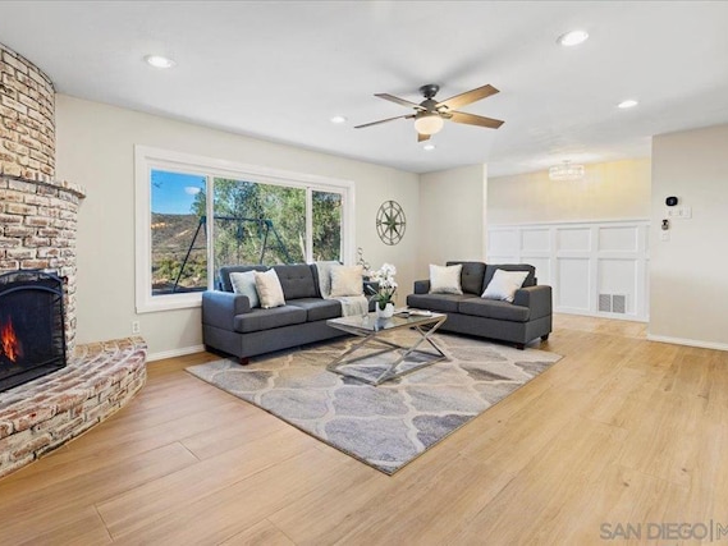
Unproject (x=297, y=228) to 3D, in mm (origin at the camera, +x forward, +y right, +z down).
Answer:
(5397, -914, -613)

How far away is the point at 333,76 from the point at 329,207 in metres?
2.87

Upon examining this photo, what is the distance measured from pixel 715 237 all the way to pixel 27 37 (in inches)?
251

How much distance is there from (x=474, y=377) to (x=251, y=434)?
1.93 meters

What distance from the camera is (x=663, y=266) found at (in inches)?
188

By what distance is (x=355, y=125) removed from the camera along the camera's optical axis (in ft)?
14.0

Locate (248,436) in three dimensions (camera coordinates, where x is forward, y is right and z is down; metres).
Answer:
(2.39, -0.70, 0.99)

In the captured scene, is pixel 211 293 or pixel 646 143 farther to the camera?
pixel 646 143

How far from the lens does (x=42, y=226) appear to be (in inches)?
108

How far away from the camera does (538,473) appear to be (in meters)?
2.01

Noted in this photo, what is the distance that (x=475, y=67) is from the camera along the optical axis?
2.87m

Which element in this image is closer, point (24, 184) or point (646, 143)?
point (24, 184)

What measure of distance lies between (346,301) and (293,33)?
9.64ft

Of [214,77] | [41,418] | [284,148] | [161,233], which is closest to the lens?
[41,418]

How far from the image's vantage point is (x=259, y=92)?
3.31m

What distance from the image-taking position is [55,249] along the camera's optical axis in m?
2.88

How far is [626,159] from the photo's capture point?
6.10 meters

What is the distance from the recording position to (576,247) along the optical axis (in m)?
6.63

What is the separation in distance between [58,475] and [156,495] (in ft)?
1.92

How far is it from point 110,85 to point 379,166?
3.99m

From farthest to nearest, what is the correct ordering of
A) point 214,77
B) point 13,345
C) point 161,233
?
1. point 161,233
2. point 214,77
3. point 13,345

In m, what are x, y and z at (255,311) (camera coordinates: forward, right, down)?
(3.96, -1.10, 0.39)
